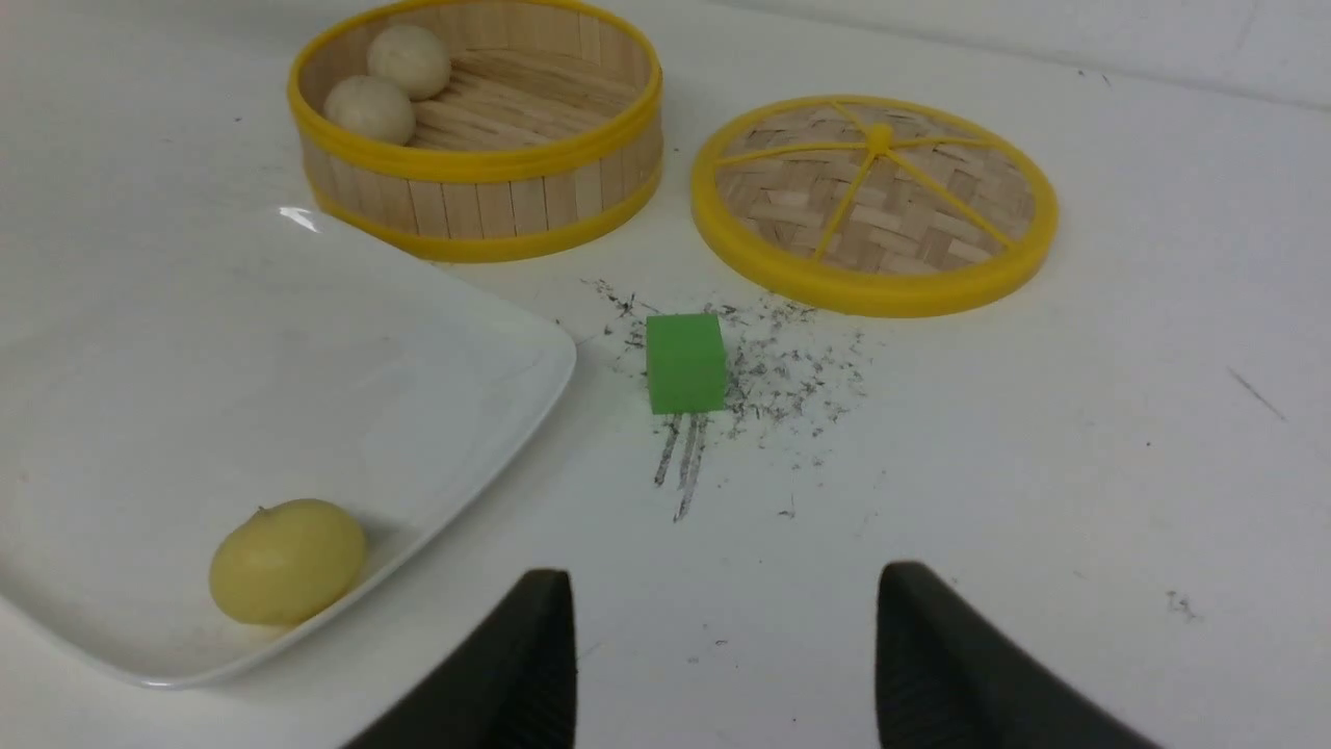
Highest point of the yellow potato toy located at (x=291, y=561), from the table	4.7 cm
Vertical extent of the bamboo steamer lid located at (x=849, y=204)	4.1 cm
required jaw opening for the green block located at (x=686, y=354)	3.6 cm
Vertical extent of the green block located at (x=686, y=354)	3.5 cm
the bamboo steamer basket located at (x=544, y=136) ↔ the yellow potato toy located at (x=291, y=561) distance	33.3 cm
